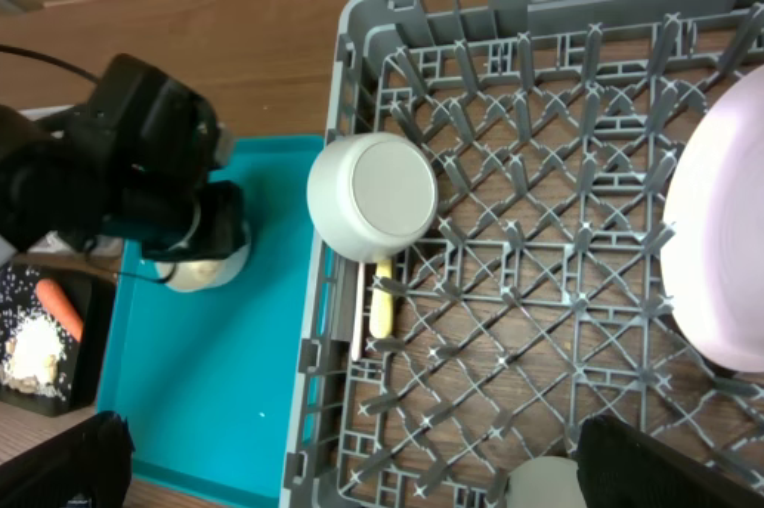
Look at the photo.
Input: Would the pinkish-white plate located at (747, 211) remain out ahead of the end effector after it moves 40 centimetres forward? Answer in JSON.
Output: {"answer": false}
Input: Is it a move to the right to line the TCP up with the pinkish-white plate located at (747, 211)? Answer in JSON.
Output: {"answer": true}
